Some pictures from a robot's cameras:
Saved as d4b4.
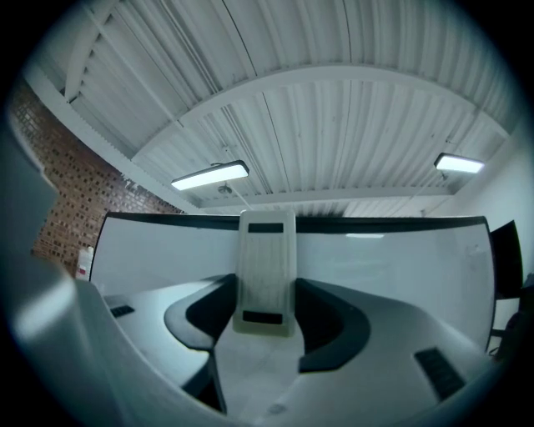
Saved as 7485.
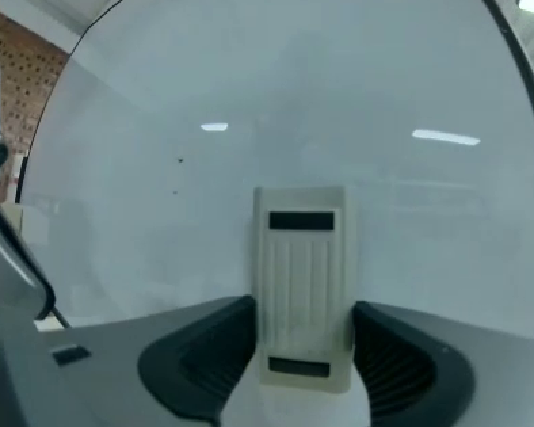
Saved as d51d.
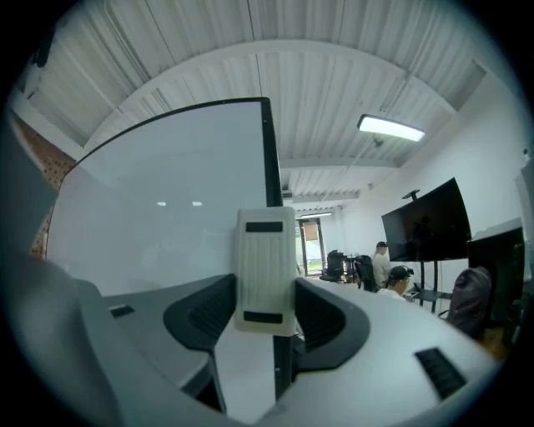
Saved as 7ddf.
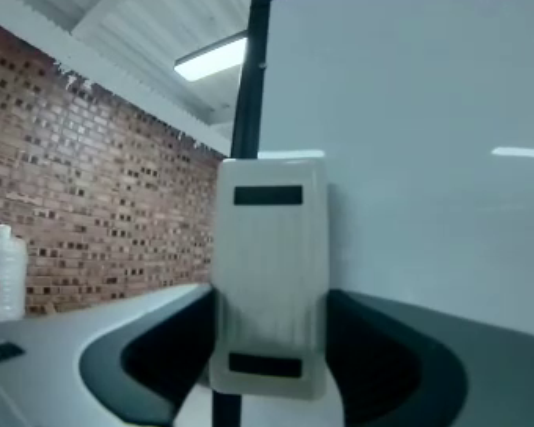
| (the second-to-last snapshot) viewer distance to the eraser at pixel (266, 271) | 9 centimetres. |
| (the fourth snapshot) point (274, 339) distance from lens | 10 centimetres. |
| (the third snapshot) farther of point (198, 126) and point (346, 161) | Point (346, 161). |
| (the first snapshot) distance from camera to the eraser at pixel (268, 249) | 10 centimetres. |
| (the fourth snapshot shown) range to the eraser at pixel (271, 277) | 10 centimetres. |
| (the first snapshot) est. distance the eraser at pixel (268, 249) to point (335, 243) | 8 centimetres. |
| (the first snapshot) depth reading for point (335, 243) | 13 centimetres. |
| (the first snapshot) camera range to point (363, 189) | 185 centimetres. |
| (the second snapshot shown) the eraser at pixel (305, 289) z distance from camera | 9 centimetres. |
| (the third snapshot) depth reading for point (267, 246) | 10 centimetres. |
